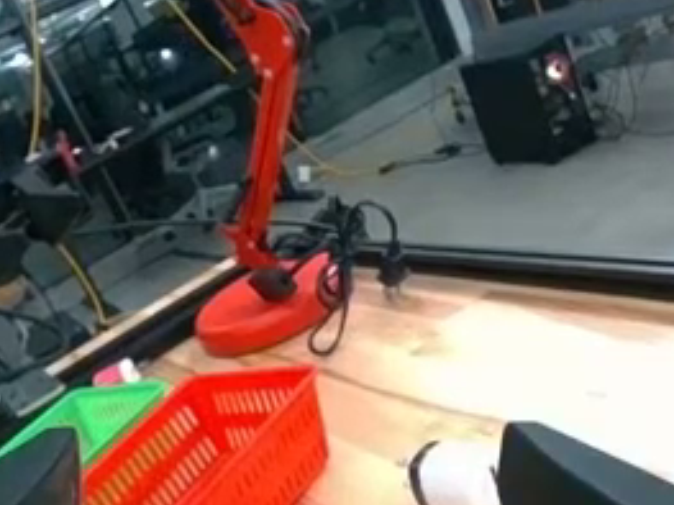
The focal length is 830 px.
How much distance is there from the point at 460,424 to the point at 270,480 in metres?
0.118

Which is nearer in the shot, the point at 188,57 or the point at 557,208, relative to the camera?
the point at 557,208

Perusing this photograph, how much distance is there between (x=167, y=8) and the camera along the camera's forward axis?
174.70 inches

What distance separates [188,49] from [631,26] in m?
2.159

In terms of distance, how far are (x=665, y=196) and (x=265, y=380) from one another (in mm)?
2615

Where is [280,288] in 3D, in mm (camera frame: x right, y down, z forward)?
(-48, 30, 689)

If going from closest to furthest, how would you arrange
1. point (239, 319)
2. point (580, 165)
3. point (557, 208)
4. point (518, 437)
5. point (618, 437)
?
point (518, 437) < point (618, 437) < point (239, 319) < point (557, 208) < point (580, 165)

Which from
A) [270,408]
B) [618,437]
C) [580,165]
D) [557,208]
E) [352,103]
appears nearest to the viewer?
[618,437]

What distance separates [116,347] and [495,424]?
44.8 centimetres

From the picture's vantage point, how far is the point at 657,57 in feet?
12.087

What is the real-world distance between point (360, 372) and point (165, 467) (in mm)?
160

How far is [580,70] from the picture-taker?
3698mm

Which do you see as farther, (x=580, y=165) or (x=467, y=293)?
(x=580, y=165)

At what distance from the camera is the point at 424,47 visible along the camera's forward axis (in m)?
5.275

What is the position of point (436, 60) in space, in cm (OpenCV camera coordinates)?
(58.3, -115.1, 531.0)

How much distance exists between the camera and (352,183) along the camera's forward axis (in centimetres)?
465.1

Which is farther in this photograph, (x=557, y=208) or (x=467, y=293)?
(x=557, y=208)

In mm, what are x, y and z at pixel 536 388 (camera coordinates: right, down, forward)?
(112, 78, 487)

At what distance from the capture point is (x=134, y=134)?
425.0 centimetres

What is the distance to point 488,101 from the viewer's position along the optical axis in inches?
146.50

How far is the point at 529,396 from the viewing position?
1.581 ft

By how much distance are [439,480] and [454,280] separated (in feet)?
0.956

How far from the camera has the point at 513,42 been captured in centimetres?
366.2
